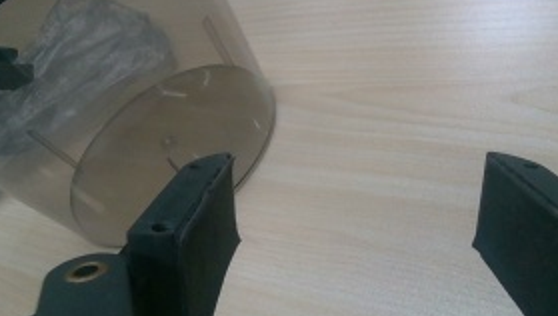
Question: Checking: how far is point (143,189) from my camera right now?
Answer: 211 mm

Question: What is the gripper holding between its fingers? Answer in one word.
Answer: Nothing

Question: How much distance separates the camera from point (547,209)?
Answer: 73 mm

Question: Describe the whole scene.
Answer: A see-through, brownish container lies on its side at the upper left, with crumpled clear plastic inside it. It is on a pale wood-grain surface, most of which is bare on the right. Dark gripper fingers reach in from the lower edge of the view.

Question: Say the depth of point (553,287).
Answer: 72 mm

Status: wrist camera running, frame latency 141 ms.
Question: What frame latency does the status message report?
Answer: 141 ms

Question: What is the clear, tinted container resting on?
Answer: It is resting on a light wood-grain surface.

